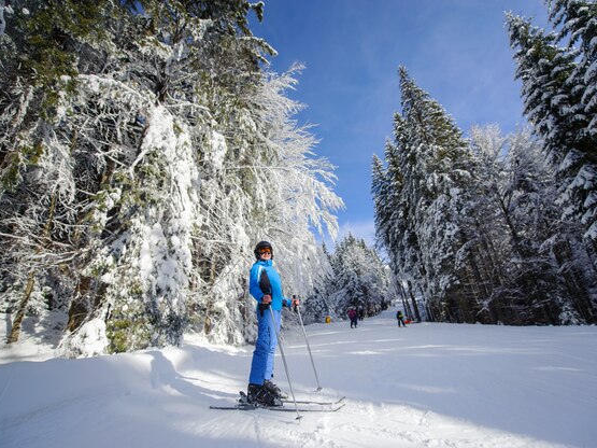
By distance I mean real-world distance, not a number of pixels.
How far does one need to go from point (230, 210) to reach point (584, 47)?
46.8 ft

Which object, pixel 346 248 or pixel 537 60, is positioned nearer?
pixel 537 60

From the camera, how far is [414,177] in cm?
2068

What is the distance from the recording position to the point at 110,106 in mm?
7159

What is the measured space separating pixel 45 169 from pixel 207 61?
5.46 metres

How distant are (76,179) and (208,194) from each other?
4.34m

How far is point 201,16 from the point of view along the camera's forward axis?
27.9 ft

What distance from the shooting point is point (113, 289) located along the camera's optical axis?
5799 millimetres

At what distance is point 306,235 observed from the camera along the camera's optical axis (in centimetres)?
1165

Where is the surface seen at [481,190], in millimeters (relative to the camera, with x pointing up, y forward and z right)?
(2321, 19742, 12476)

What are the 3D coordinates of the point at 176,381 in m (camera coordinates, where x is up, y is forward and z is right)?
(-2.64, 4.81, -2.05)

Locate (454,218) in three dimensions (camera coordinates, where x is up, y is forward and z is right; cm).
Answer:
(38, 1819, 981)

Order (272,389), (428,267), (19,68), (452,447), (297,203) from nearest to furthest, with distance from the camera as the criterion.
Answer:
1. (452,447)
2. (272,389)
3. (19,68)
4. (297,203)
5. (428,267)

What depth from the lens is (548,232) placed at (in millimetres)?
17966

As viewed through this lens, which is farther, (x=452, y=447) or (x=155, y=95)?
(x=155, y=95)

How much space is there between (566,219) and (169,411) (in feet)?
58.7

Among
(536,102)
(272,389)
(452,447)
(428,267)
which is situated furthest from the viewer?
(428,267)

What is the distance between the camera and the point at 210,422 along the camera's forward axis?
3.05 meters

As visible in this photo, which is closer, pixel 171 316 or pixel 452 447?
pixel 452 447

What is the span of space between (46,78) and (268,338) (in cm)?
653

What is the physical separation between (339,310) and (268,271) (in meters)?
51.7

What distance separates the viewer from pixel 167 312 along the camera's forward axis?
649cm

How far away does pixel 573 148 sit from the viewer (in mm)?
12621
